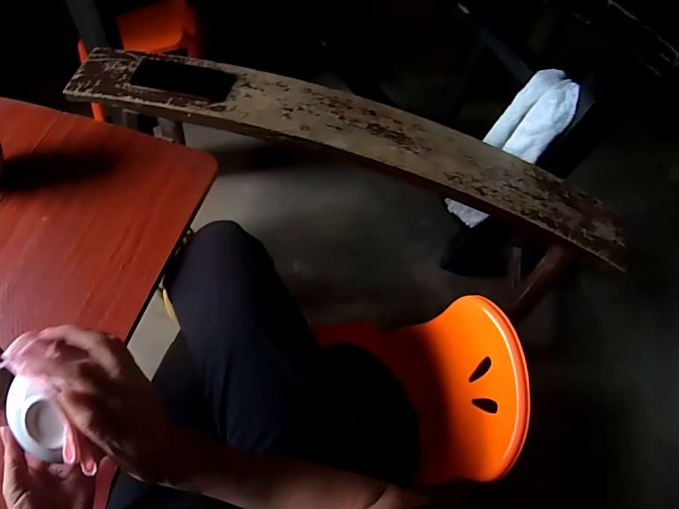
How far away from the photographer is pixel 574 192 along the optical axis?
806 millimetres

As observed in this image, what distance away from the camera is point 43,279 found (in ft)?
1.687

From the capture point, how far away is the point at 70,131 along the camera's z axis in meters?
0.614

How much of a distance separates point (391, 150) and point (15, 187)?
1.954ft

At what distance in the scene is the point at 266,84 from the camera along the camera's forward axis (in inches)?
29.76

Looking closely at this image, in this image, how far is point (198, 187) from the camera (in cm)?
60.6

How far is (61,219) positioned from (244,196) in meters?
0.736

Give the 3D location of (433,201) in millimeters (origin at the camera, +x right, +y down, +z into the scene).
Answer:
(282, -158, 1317)

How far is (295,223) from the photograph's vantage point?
1280 mm

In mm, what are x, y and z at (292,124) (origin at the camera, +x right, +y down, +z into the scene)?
(-68, -213, 723)

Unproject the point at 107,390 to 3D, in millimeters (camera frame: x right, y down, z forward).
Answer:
(-160, 95, 278)

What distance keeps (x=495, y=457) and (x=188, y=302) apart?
0.495 m

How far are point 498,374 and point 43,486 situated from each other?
61.1 cm

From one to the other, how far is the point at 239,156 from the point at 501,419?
1028 millimetres

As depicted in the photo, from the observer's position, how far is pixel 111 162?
59.5cm

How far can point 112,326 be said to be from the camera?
20.24 inches

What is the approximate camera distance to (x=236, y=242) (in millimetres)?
532

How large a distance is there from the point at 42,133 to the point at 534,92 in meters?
0.832
